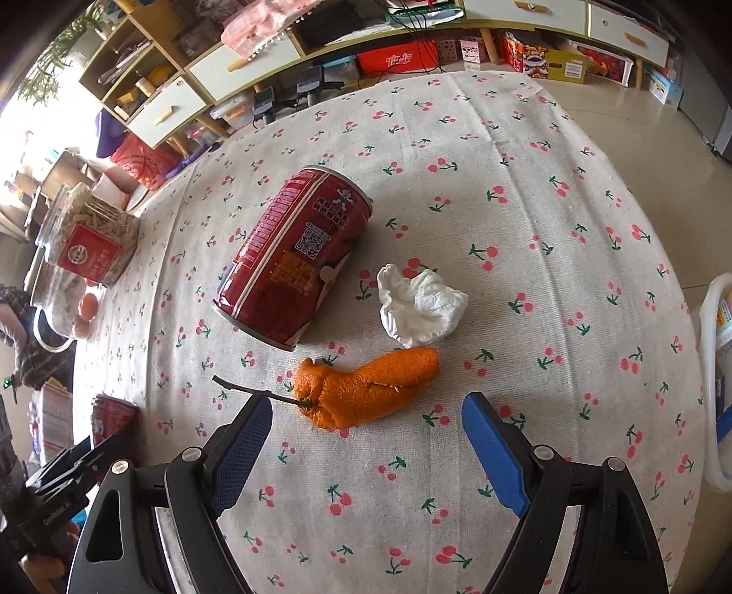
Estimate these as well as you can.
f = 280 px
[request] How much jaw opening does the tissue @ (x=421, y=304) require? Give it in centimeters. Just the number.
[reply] 4.0
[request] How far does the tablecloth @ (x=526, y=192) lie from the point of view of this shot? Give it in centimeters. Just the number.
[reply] 13.5
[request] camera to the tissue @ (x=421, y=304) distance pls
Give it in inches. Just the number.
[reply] 4.8
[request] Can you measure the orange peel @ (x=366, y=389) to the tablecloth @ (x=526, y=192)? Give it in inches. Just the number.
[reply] 5.6
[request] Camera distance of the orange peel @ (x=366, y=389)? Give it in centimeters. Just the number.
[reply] 11.7
